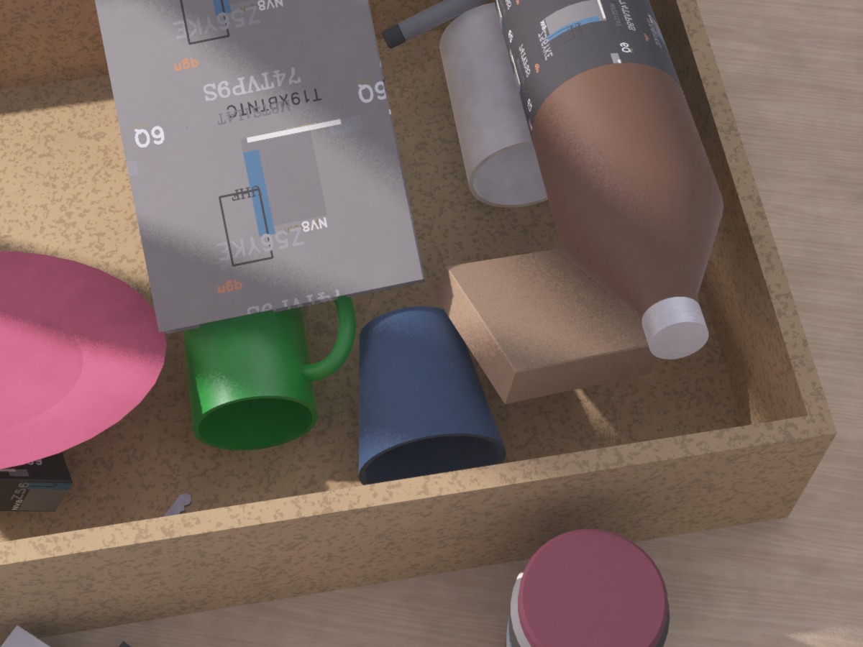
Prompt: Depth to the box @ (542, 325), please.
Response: Roughly 809 millimetres.

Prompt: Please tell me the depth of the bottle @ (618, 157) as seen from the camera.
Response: Roughly 742 millimetres.

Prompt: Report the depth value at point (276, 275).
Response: Roughly 817 millimetres.

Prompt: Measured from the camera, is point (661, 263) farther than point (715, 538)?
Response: No.

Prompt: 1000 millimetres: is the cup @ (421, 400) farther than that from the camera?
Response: No.

